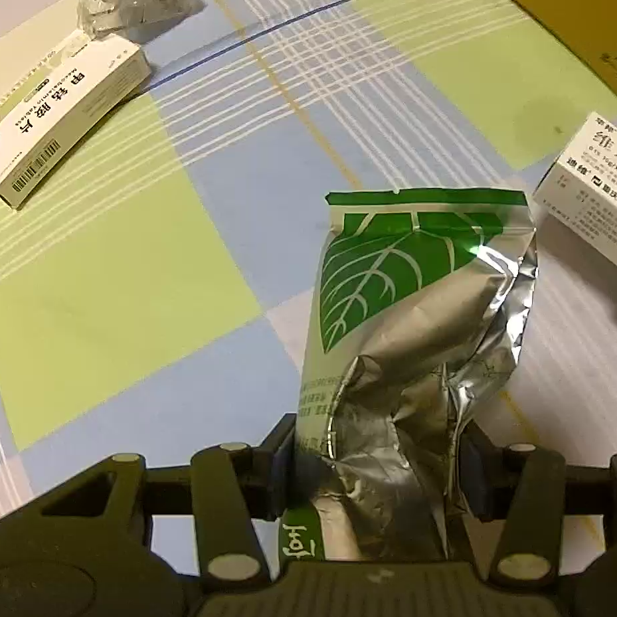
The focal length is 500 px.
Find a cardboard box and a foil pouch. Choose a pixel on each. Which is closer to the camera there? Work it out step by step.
Cardboard box: at (16, 143), depth ≈ 21.7 cm
Foil pouch: at (426, 278), depth ≈ 13.1 cm
Compare the depths: 13.1 < 21.7
Closer to the camera: foil pouch
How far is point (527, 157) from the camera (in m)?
0.250
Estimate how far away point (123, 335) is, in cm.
21.1
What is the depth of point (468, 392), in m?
0.130
